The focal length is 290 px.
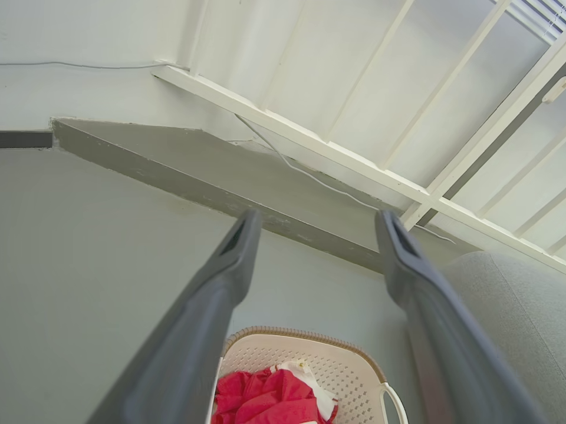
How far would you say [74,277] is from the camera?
20.73 inches

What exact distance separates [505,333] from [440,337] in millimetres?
570

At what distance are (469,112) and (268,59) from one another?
65.4cm

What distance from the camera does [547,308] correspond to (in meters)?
0.470

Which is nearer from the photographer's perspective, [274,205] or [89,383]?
[89,383]

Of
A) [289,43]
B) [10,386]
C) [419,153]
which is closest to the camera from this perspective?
[10,386]

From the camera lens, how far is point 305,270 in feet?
2.512

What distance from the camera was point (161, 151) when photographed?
758 millimetres

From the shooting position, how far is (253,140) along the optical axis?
3.209 feet

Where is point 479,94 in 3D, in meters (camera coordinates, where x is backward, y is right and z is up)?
(-0.823, 0.610, 0.368)

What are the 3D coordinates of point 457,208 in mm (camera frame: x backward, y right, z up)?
(-887, 567, 12)

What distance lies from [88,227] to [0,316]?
0.210 m

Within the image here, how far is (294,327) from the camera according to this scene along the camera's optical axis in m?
0.633

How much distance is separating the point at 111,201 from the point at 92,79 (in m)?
0.274

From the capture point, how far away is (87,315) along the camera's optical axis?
49.2cm

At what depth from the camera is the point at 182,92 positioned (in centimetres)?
79.6

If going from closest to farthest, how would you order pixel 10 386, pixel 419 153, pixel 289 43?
1. pixel 10 386
2. pixel 289 43
3. pixel 419 153

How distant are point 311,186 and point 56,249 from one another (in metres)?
0.671

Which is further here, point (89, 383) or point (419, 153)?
point (419, 153)

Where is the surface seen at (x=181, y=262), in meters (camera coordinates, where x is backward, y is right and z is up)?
(-0.637, -0.216, -0.109)

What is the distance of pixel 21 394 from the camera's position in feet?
1.282

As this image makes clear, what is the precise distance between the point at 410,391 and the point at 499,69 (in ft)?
3.014
